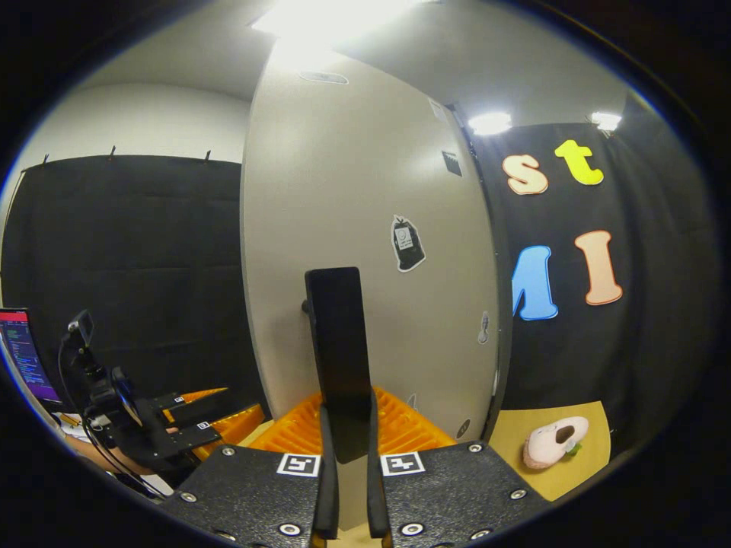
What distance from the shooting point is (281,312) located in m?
0.13

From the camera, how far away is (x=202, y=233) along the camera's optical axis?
2.381ft

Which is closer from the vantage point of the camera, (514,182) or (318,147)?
(318,147)

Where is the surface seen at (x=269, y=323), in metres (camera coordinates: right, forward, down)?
(-0.054, 0.126, 0.031)

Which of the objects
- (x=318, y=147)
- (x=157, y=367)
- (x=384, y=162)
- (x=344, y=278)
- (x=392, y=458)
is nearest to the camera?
(x=392, y=458)

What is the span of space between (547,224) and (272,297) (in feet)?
3.12

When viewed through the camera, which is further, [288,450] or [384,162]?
[384,162]

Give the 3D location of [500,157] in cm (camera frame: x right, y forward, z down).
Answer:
(59.9, 82.7, -57.8)

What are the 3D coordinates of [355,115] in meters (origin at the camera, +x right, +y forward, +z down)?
(-0.007, 0.188, -0.175)

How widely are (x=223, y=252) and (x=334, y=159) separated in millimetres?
779

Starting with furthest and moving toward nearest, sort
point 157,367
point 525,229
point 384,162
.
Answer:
point 525,229
point 157,367
point 384,162

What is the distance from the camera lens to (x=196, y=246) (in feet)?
2.30

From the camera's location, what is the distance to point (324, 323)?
11.4 cm

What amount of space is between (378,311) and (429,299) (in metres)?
0.07

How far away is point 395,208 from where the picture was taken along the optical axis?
20.5 cm

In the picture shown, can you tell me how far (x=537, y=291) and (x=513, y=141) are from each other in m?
0.75

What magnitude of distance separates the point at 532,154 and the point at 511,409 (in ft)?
3.87

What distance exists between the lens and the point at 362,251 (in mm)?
177

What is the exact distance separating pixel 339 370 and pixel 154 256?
849mm

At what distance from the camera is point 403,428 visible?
3.69 inches

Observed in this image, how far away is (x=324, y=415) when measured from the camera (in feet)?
0.35

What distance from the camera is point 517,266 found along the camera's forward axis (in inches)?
29.32

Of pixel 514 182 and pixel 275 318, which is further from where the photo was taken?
pixel 514 182
